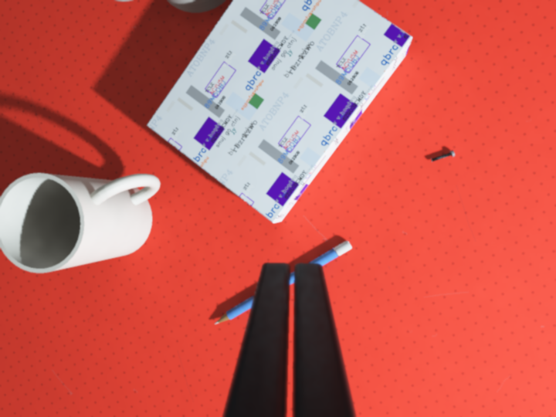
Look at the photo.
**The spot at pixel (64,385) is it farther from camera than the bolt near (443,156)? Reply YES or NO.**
YES

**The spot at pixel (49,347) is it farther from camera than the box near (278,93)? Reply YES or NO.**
YES

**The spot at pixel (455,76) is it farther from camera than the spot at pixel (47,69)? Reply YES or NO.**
NO

